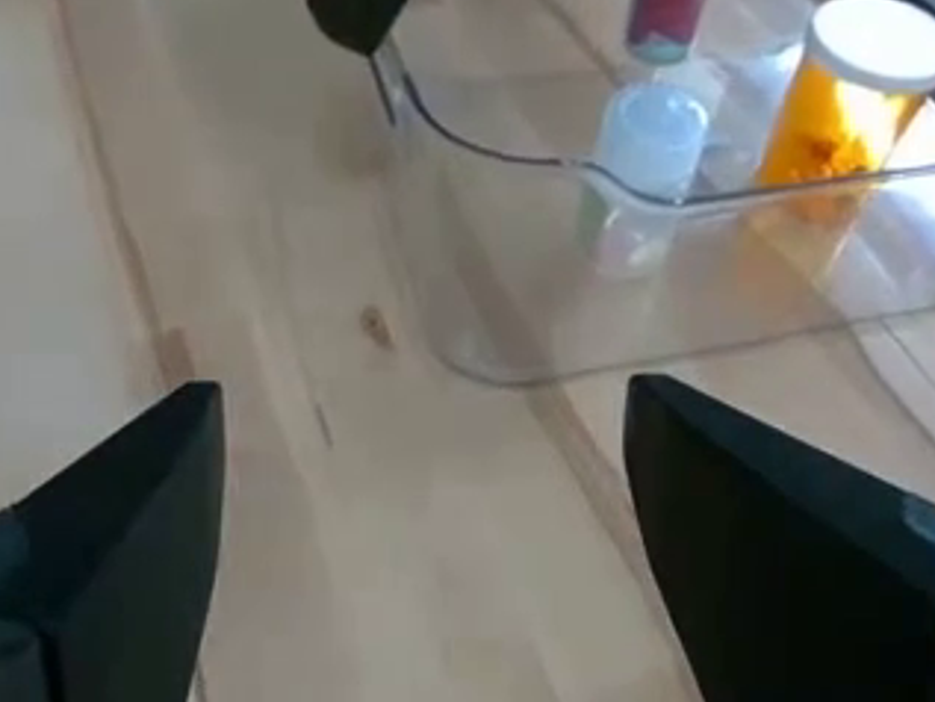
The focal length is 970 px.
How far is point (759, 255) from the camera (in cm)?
27.0
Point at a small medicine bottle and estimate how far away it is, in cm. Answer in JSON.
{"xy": [880, 48], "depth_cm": 30.5}
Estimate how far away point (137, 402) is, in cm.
30.4
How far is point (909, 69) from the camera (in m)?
0.30
